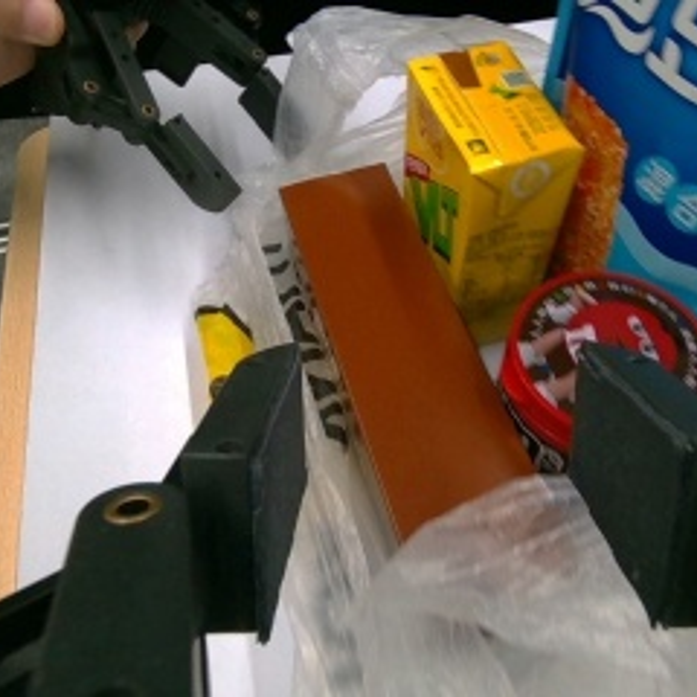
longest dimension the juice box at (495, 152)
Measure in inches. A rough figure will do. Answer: About 5 in.
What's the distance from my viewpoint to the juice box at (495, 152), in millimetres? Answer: About 201 mm.
